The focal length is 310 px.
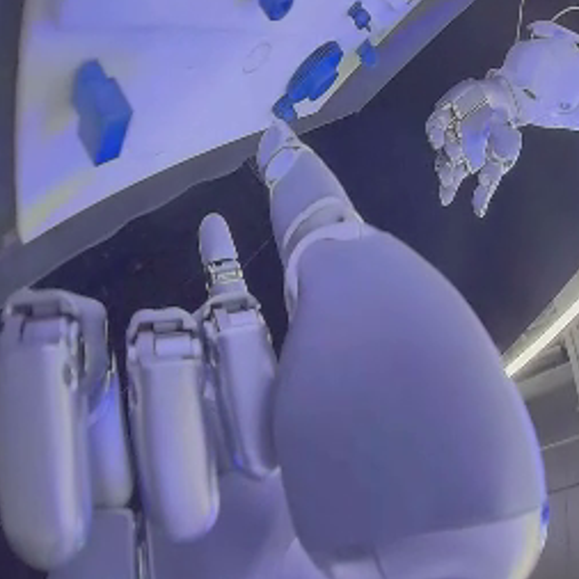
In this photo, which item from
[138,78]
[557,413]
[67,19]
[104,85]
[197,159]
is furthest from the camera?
[557,413]

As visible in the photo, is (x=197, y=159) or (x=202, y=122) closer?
(x=202, y=122)

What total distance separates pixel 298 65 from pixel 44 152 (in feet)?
0.677

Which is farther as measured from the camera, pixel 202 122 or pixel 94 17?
pixel 202 122

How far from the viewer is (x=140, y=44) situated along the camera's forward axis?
96 millimetres

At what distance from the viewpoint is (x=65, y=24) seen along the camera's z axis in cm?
6.3

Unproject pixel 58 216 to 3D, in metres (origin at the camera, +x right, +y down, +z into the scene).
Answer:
(-0.127, -0.031, 0.141)

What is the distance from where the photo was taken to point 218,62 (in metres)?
0.151

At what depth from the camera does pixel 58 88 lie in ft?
0.263

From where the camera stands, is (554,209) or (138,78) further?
(554,209)

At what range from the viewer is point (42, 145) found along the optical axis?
0.094m

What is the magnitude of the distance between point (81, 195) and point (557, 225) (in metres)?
1.457

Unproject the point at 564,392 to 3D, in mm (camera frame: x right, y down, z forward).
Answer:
(2496, 787, 2085)

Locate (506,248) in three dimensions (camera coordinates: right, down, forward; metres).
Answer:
(0.846, -0.124, 1.018)

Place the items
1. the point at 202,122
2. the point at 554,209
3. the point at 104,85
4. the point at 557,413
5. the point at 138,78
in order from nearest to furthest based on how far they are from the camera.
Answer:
1. the point at 104,85
2. the point at 138,78
3. the point at 202,122
4. the point at 554,209
5. the point at 557,413

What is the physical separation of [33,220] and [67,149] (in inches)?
1.58

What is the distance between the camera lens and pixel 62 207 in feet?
0.455

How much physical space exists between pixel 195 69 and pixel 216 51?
0.043ft

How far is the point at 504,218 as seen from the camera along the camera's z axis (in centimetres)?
97.9

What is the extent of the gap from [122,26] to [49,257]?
0.500 feet

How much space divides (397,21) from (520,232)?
1030 millimetres

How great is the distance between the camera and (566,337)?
2105mm

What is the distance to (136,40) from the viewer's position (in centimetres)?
9.2
